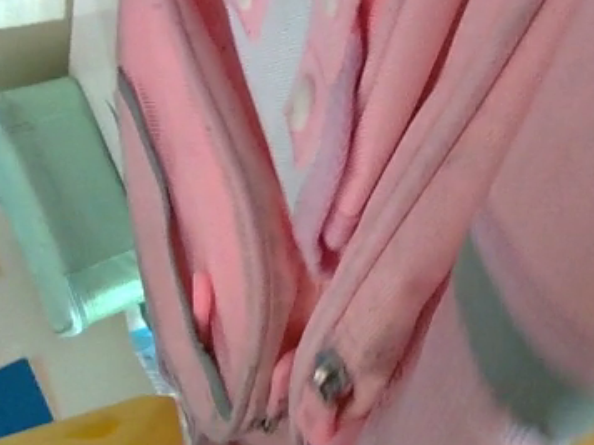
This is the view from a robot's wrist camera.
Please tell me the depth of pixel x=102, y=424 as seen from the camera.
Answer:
8.6 cm or so.
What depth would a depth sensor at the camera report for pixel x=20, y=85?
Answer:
About 78.0 cm.
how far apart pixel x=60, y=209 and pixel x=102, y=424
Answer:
Around 61.6 cm, point to point.
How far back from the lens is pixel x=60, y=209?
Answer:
Approximately 66.7 cm.
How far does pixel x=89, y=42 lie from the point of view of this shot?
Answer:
The depth is 62.8 cm.
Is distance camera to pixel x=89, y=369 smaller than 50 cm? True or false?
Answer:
false
